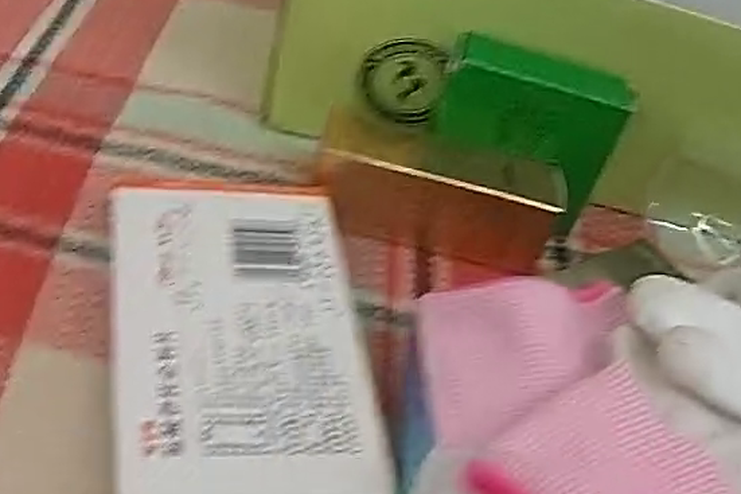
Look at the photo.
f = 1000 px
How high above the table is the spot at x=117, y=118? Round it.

0 inches

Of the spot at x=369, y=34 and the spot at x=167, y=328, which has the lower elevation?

The spot at x=167, y=328

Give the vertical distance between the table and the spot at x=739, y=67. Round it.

3 inches

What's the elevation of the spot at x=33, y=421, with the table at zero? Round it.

0 inches

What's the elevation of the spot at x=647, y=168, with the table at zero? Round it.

1 inch

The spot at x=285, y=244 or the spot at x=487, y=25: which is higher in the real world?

The spot at x=487, y=25

